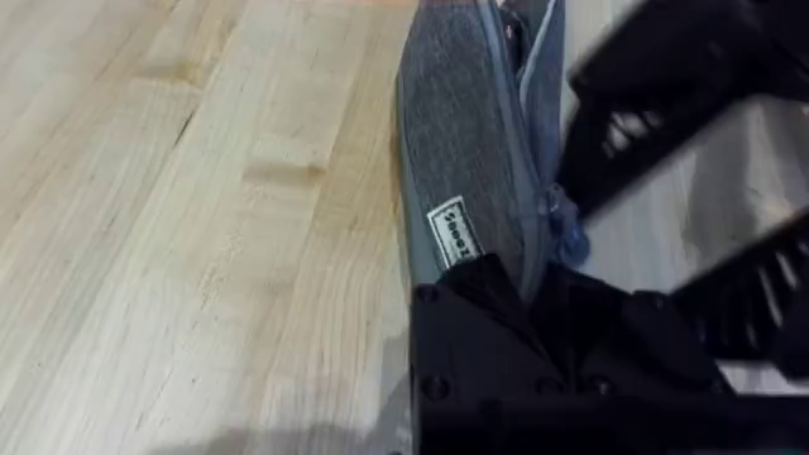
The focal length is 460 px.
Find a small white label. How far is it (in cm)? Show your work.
Pixel: (453, 233)
Opposite edges: (435, 238), (470, 225)
Apparent size = sqrt((470 - 435)^2 + (238 - 225)^2) = 37 px
Real size ≈ 1.9 cm
Distance = focal length * real size / apparent size = 460 * 1.9 / 37 = 23.6 cm
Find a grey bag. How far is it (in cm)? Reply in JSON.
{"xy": [478, 90], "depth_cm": 20.9}
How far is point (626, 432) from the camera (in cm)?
11.5
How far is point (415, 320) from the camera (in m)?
0.147
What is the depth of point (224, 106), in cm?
29.2
